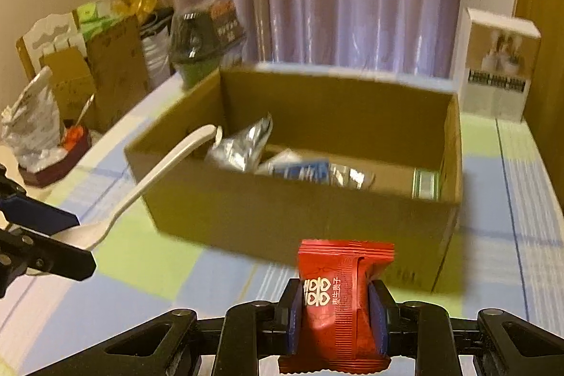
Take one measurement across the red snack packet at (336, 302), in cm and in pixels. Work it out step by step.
Physical span ≈ 4.5 cm
Endpoints: (334, 370), (338, 241)
Span in pixels = √((338 - 334)² + (370 - 241)²) = 129 px
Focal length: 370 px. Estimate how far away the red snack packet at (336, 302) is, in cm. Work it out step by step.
Depth = focal length × physical span / span in pixels = 370 × 4.5 / 129 = 12.9 cm
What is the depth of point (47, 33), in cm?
106.4
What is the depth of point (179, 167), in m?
0.315
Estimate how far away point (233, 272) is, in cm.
36.3
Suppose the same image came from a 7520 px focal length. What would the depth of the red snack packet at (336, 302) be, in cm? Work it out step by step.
Depth = focal length × physical span / span in pixels = 7520 × 4.5 / 129 = 262.3 cm
